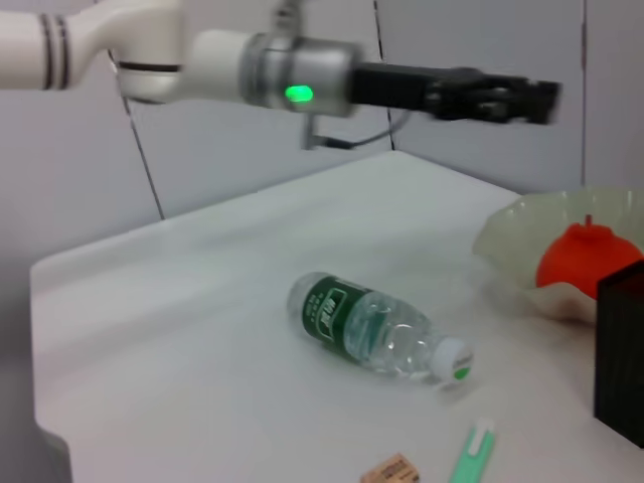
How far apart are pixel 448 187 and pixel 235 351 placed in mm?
421

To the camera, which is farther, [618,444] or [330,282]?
[330,282]

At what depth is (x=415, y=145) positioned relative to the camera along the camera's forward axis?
99.5 cm

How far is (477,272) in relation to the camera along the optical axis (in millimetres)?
633

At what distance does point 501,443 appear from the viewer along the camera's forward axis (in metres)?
0.419

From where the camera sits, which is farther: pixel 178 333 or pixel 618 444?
pixel 178 333

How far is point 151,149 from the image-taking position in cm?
88.1

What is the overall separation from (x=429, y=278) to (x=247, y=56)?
30.0cm

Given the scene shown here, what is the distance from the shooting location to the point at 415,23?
0.882 meters

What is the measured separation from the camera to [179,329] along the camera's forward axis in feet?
2.059

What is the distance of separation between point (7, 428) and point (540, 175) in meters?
0.848

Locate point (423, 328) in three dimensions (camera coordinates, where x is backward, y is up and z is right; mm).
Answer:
(-480, -68, 74)

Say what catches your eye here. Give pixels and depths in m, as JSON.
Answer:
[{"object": "bottle", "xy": [377, 333], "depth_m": 0.483}]

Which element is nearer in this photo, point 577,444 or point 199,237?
point 577,444

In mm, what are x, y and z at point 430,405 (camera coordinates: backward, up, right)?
(-464, -123, 77)

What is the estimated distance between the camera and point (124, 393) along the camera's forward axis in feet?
1.782

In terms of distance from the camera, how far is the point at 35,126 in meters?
0.806

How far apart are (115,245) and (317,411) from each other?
50.1cm
